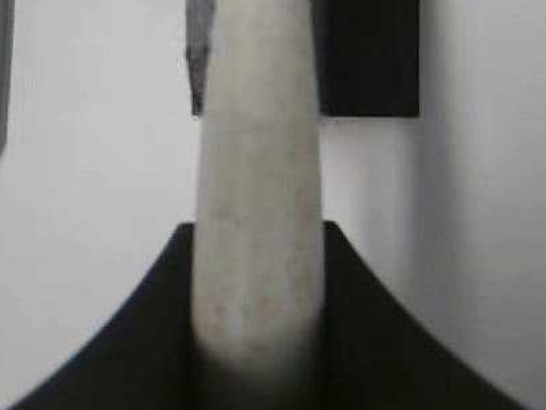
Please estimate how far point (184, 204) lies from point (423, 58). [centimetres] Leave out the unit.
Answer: 10.0
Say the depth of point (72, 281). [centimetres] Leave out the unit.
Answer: 25.1
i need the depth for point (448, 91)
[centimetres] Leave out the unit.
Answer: 22.7
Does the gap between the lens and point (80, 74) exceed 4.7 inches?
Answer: yes
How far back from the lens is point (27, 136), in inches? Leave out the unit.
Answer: 9.7
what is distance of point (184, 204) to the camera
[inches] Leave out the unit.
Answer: 9.6
